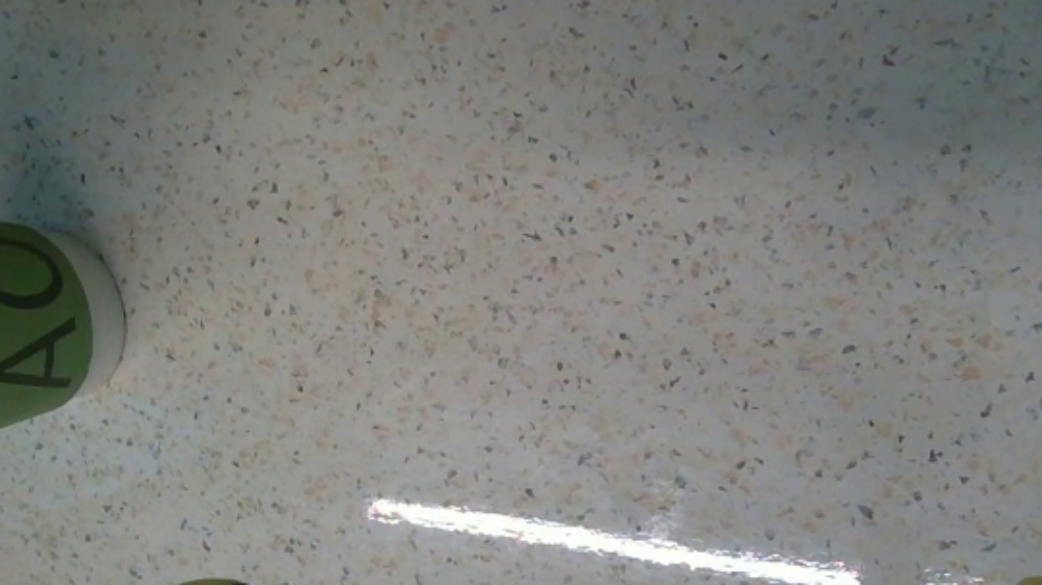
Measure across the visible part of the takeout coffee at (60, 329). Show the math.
Actual size ≈ 5.9 cm
Endpoints: (60, 232), (60, 406)
Size in pixels = 406 − 232 = 174 px
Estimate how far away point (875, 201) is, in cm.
18.8
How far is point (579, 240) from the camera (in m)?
0.211
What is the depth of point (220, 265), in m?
0.248
